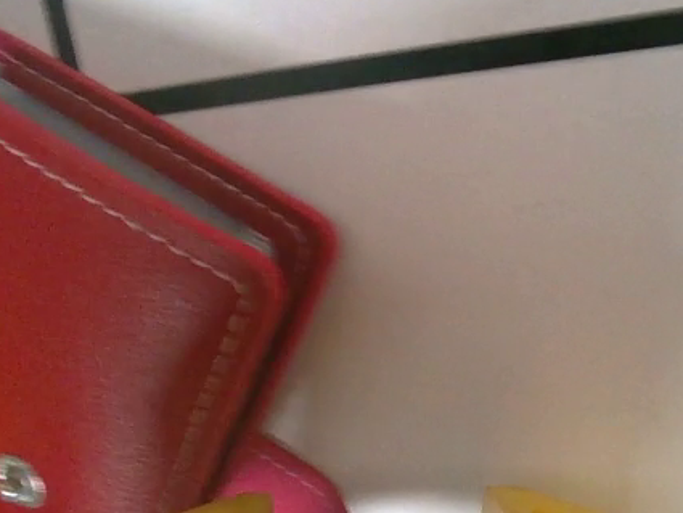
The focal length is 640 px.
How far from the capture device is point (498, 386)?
9.1 centimetres

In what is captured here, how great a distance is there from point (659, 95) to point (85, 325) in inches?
2.95

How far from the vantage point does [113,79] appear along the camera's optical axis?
0.096 meters

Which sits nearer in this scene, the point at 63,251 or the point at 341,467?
the point at 63,251

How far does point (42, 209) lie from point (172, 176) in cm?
2.1

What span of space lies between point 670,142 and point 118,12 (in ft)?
0.251

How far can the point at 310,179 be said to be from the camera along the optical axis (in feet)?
0.298

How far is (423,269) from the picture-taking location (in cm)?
8.9

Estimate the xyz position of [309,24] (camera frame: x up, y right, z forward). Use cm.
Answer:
(3.0, -0.4, 8.5)

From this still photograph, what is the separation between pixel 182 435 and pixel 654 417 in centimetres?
6.4

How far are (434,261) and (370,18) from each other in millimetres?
33

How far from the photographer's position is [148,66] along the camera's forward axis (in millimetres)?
94

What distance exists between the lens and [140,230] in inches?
2.92

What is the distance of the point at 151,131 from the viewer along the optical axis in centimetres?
9.4

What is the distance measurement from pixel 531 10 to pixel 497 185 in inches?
0.84

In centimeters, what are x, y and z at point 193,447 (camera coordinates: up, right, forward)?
(-2.4, -1.9, 7.9)

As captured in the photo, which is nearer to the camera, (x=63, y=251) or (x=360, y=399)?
(x=63, y=251)

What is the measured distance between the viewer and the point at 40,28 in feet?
0.320

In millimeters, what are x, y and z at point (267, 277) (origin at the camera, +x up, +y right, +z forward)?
(-2, -8, 73)

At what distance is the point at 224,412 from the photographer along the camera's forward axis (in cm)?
7.7
